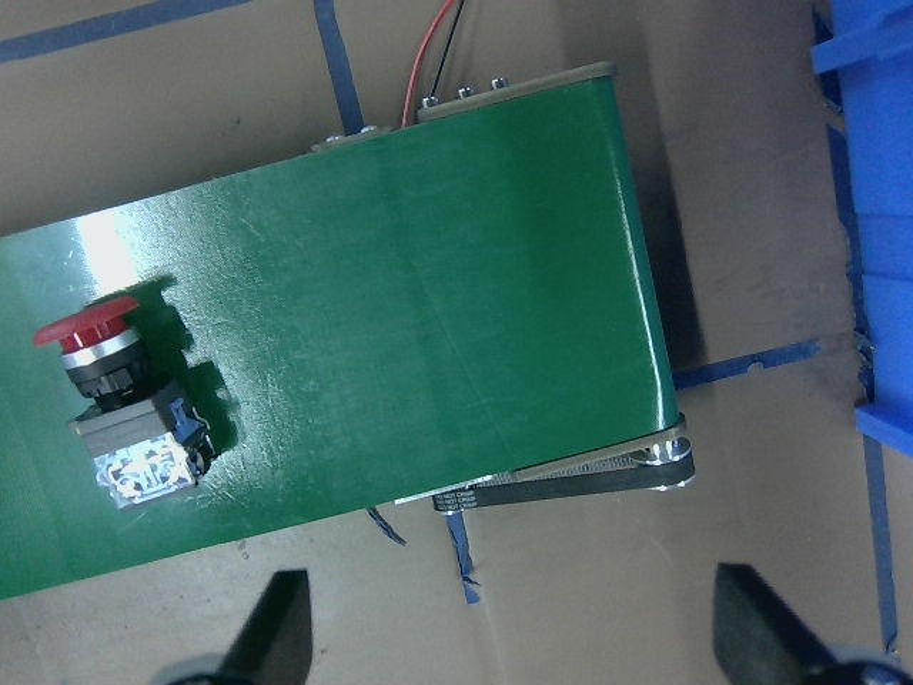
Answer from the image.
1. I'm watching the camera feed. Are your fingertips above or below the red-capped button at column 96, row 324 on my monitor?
below
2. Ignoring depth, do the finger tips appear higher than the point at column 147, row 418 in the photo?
no
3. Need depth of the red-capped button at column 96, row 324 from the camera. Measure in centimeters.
25.2 cm
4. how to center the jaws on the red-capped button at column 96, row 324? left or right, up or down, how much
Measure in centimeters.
left: 15.0 cm and up: 5.4 cm
